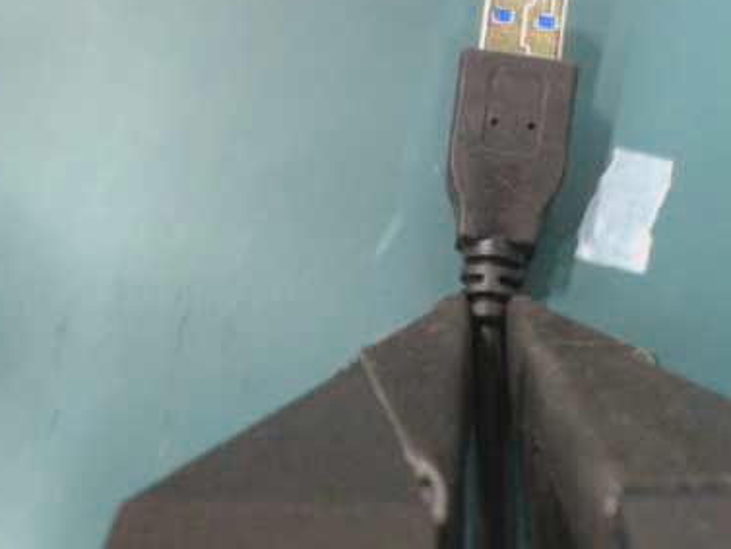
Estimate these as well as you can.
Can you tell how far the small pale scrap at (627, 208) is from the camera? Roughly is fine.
About 15 centimeters
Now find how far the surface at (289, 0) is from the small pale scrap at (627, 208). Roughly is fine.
About 5 centimeters
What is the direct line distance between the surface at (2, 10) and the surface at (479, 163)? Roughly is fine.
About 6 centimeters
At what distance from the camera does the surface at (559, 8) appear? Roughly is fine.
About 16 centimeters
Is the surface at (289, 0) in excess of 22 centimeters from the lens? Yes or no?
No
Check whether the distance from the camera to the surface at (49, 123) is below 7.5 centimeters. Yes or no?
No
